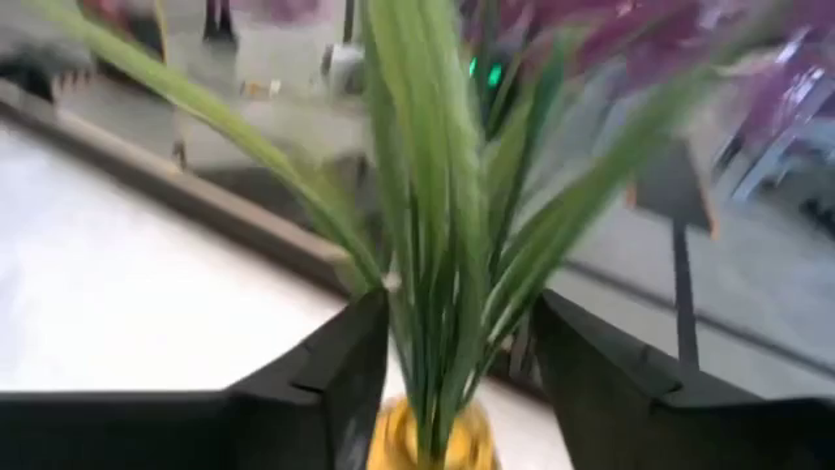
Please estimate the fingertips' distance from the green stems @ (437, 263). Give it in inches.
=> 0.7
